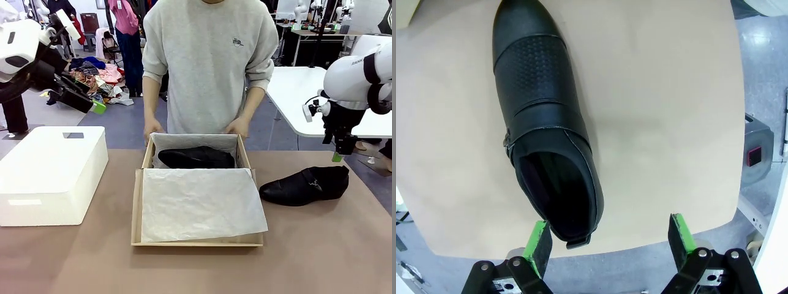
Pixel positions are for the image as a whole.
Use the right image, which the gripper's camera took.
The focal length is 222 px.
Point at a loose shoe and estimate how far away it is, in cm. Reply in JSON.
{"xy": [546, 129], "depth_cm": 16.8}
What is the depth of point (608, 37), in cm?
22.8
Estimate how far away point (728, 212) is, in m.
0.313
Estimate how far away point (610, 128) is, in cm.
26.5
